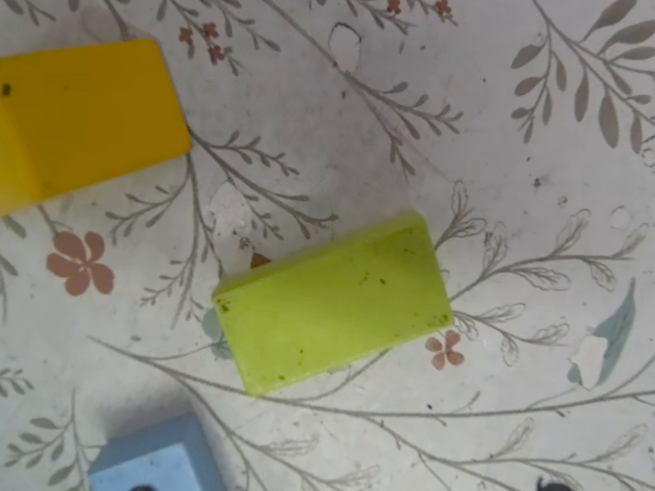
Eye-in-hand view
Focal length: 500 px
Measure the lime green block seen at (324, 306) for me, longest side. Report lengths in centimetres. Write numbers in words.
Six centimetres
is the lime green block seen at (324, 306) thinner than 6 centimetres across
Yes
How far is the lime green block seen at (324, 306) from me, looking through this camera in centimetres? Write numbers in words.
Thirteen centimetres
What is the distance between the camera and the yellow block seen at (62, 120) in centimetres? Write numbers in words.
Eleven centimetres
Using depth, how far is the lime green block seen at (324, 306) from the light blue block seen at (161, 458) in centimetres? Write numbers in words.
Six centimetres
From this vantage point, how far off is the light blue block seen at (161, 458) in centimetres? Write numbers in words.
Fourteen centimetres
